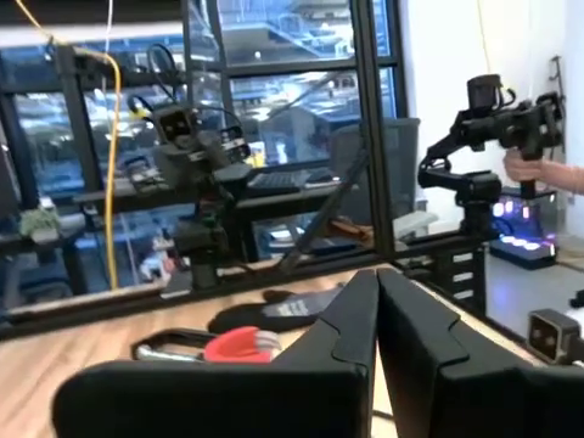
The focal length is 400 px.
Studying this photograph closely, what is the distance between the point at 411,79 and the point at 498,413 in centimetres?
392.9

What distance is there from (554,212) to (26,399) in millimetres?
3143

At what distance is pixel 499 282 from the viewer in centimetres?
247.1

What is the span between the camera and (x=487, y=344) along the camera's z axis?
0.061m

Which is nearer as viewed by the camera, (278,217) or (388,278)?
(388,278)

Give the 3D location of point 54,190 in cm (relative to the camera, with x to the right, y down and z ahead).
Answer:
(-189.0, -22.8, 333.8)

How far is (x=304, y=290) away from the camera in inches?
28.58

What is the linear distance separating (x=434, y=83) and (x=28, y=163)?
3.395 meters

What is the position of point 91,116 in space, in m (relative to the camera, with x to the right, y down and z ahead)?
(-0.584, -0.302, 1.219)

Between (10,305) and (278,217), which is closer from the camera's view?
(278,217)

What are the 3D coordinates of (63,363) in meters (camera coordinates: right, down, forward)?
(-0.322, 0.205, 0.587)

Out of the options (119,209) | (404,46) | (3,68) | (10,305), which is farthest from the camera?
(404,46)

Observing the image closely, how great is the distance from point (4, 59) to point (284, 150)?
2.215 m

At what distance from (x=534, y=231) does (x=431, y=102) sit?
1.462 meters

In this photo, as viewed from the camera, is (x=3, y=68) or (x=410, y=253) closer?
(x=410, y=253)

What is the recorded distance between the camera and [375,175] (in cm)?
77.3

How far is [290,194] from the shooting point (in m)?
1.153

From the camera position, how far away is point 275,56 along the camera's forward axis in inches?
144.58

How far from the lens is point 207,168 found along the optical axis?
615 mm

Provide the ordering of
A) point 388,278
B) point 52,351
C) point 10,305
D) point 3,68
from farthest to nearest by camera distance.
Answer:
point 3,68
point 10,305
point 52,351
point 388,278

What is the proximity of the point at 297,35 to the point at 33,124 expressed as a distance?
2306 millimetres

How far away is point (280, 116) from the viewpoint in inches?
148.03

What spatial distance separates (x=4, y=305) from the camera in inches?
104.40
